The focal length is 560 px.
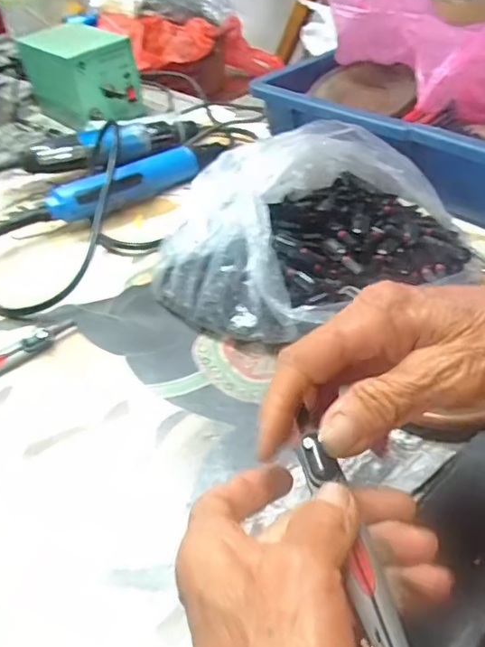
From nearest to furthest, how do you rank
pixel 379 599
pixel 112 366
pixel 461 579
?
pixel 379 599
pixel 461 579
pixel 112 366

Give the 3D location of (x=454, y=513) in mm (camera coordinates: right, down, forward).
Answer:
(108, 97, 282)

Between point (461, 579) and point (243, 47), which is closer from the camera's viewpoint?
point (461, 579)

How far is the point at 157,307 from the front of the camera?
0.450 m

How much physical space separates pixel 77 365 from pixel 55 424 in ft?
0.179

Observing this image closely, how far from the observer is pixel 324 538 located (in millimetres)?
170

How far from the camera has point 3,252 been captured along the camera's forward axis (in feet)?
1.749

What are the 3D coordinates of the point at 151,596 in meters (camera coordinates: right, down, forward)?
(-0.046, 0.137, 0.279)

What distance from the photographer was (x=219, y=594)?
6.27 inches

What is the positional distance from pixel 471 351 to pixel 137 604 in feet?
0.665

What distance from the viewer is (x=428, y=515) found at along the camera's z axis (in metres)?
0.283

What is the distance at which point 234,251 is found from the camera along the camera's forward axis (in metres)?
0.401

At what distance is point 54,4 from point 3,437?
0.944 metres

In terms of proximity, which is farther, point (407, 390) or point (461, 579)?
point (461, 579)

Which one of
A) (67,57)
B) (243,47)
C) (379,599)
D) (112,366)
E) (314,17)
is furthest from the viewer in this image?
(243,47)

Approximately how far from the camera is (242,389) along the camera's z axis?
0.380 metres

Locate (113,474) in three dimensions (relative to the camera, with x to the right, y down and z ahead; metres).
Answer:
(-0.078, 0.092, 0.339)

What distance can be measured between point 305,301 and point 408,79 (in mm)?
324

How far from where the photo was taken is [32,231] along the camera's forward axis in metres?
0.553

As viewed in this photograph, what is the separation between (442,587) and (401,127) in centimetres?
40.2

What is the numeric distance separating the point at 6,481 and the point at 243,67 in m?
0.971

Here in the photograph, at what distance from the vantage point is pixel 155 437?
0.357 meters

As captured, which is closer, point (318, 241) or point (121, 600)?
point (121, 600)
